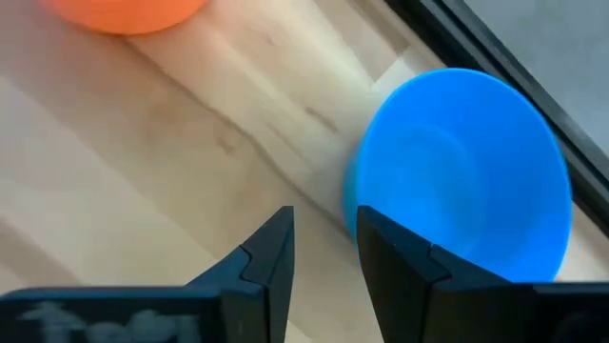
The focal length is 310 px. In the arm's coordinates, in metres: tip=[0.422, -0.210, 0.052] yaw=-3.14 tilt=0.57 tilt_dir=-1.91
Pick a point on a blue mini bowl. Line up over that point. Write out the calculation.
Blue mini bowl: at (467, 171)
Where the gripper would land: (299, 223)
Offset right in the picture ≈ 0.099 m
Offset up in the picture ≈ 0.031 m
Picture right, in the arm's axes = (cos(yaw), sin(yaw)) = (cos(-3.14), sin(-3.14)) = (-1.000, -0.002)
Picture up, in the arm's axes = (-sin(yaw), cos(yaw)) = (0.002, -1.000)
Move = offset right * picture right + offset up * picture up = 0.099 * (-1.000, -0.002) + 0.031 * (0.002, -1.000) = (-0.099, -0.031) m
Goal = tip + move = (0.422, -0.210) + (-0.099, -0.031) = (0.323, -0.241) m
Distance to move = sqrt((-0.099)^2 + (-0.031)^2) = 0.104 m
Lined up before moving (within 0.02 m)? 0.104 >= 0.02, so no
